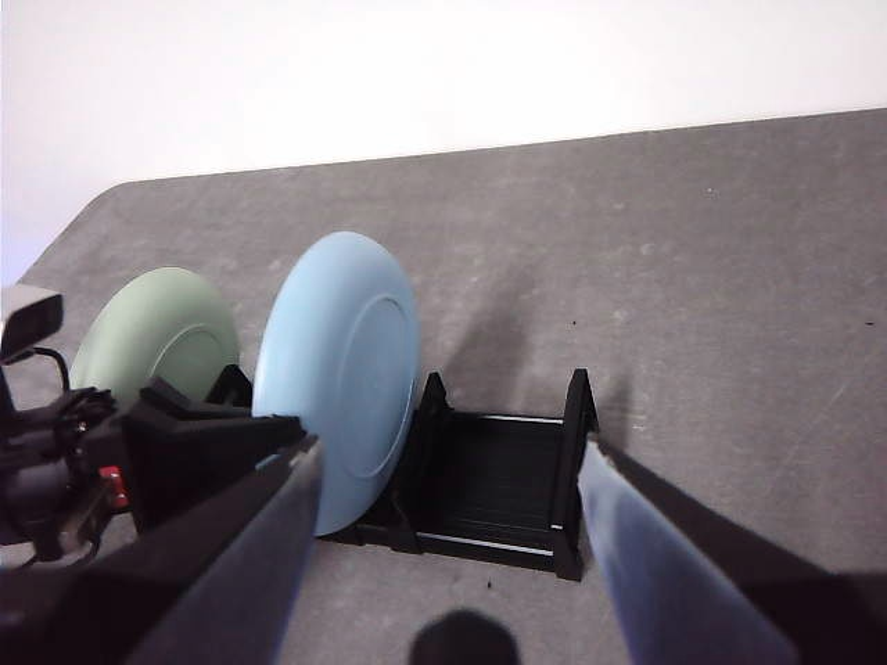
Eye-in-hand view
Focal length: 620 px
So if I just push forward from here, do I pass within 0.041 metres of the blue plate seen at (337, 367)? No.
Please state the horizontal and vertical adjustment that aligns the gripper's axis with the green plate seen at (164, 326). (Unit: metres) The in-plane displacement from the gripper axis to the green plate seen at (164, 326) amounts to 0.208 metres to the left and 0.088 metres down.
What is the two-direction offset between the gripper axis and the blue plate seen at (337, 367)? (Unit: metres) Aligning the claw with the blue plate seen at (337, 367) in the end effector's frame takes 0.063 metres to the left and 0.069 metres down.
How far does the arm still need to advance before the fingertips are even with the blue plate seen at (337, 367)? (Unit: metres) I'd say 0.193 metres.
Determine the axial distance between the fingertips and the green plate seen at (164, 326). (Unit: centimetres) About 30.8 centimetres along the axis.
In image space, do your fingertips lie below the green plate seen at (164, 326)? Yes.
